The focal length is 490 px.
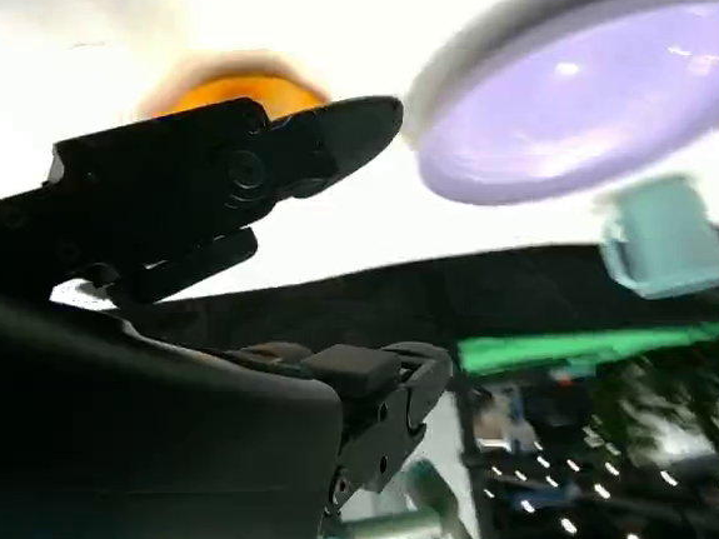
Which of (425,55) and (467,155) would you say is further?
(467,155)

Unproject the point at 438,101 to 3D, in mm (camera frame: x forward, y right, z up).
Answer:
(275, 44, 94)

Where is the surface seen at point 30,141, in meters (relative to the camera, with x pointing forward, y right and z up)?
(0.261, -0.178, 0.069)

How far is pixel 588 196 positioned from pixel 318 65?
1.070 feet

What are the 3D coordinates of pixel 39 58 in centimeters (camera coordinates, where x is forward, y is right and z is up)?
(20.6, -13.7, 9.1)

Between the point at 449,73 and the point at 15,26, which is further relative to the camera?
the point at 449,73

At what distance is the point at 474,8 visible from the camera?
0.214m

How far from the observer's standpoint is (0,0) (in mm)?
179

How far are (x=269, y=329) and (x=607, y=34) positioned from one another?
709mm

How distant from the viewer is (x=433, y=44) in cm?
23.2

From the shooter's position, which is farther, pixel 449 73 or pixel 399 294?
pixel 399 294

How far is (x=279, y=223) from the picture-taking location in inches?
16.39

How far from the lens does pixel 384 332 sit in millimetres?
860

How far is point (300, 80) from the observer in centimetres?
24.3

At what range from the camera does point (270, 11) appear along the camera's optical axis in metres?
0.200

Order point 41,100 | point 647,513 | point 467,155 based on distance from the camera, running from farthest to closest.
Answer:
point 647,513 → point 467,155 → point 41,100

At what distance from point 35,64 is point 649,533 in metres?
4.874

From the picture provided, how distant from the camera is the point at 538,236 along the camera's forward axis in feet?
1.843

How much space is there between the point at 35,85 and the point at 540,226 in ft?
1.513

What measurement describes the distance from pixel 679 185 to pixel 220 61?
41.5cm

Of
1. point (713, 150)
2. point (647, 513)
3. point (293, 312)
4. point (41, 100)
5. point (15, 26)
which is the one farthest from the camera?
point (647, 513)

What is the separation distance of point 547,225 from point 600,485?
428.9 centimetres

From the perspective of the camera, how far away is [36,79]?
0.218 metres
